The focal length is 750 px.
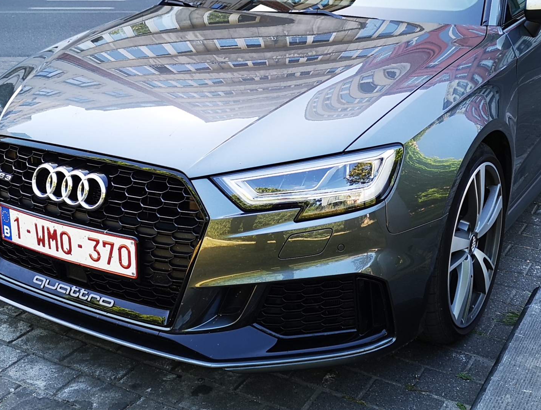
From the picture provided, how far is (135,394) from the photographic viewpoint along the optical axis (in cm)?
265

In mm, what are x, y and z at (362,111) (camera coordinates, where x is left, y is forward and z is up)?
(-288, 2318, 293)

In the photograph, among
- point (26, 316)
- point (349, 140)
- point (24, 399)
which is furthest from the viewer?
point (26, 316)

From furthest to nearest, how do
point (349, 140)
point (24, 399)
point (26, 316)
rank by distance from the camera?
point (26, 316), point (24, 399), point (349, 140)

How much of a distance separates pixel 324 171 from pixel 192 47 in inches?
40.8

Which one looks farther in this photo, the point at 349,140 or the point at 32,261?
the point at 32,261

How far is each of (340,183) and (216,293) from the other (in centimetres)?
49

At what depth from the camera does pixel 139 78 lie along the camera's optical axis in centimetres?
265

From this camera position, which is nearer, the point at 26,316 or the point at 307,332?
the point at 307,332

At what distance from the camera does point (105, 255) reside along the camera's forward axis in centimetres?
234

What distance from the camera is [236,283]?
2.20 metres

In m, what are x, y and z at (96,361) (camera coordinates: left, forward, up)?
(0.64, 2.83, -0.57)

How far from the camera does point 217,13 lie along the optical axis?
3.36 meters

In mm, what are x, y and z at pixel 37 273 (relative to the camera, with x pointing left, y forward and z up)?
(795, 2604, -231)

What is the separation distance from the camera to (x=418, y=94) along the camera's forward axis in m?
2.45

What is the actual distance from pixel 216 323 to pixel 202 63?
3.31 ft

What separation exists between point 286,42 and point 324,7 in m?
0.47

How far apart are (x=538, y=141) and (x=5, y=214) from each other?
2.30m

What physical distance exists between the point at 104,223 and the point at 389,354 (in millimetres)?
1024

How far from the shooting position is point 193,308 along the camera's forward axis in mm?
2257

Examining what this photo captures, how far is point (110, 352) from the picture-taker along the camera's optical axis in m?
2.88

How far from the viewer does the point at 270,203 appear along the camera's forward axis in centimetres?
215

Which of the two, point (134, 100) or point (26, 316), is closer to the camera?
point (134, 100)
